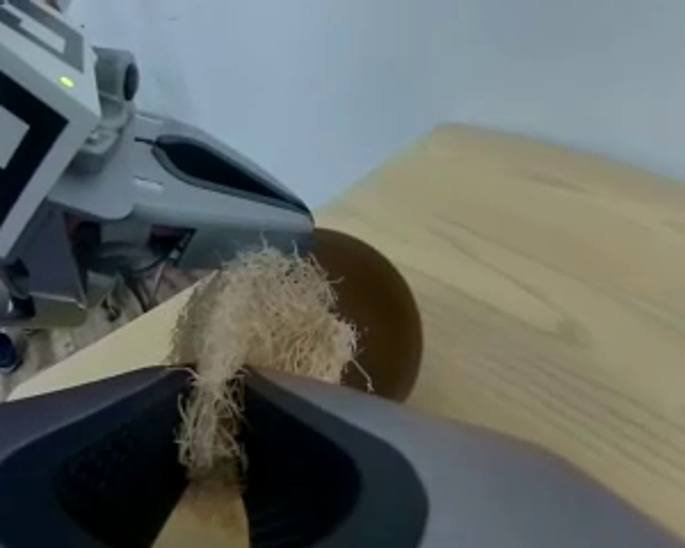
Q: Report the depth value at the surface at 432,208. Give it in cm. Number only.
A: 33.2
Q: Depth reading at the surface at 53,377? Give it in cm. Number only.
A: 21.2
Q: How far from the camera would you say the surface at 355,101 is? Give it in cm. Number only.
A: 52.0
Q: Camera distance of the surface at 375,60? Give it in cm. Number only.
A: 44.5
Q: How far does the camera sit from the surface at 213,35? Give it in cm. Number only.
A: 61.6
